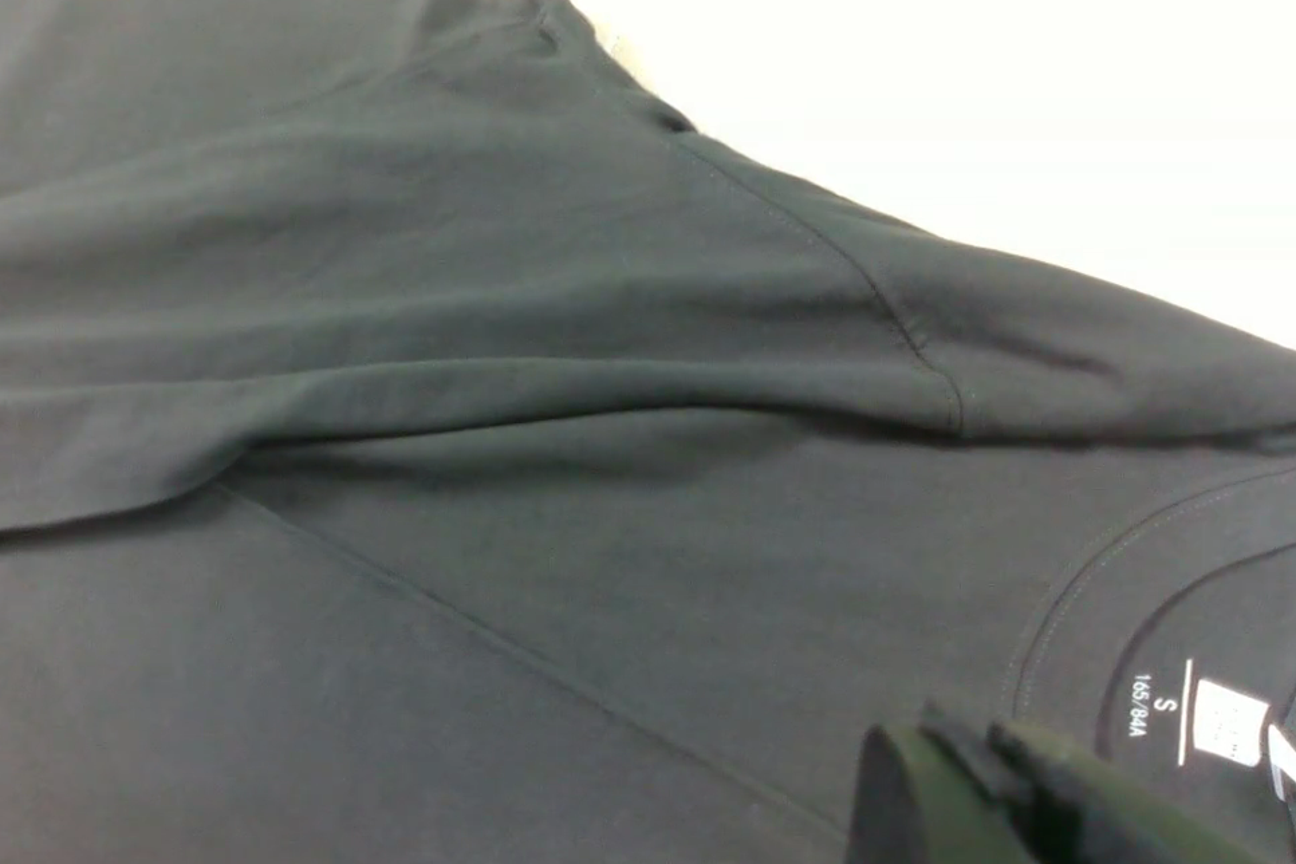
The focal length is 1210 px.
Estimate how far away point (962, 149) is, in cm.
42.9
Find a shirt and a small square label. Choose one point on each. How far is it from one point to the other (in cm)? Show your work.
Shirt: pixel (377, 659), depth ~ 35.5 cm
Small square label: pixel (1232, 725), depth ~ 32.7 cm
Gap across the image ~ 23.2 cm
Depth gap = 35.5 - 32.7 = 2.8 cm
Total distance = sqrt(gap across the image**2 + depth gap**2) = sqrt(23.2**2 + 2.8**2) = 23.4 cm
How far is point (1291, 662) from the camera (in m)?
0.333
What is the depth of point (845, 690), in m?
0.341
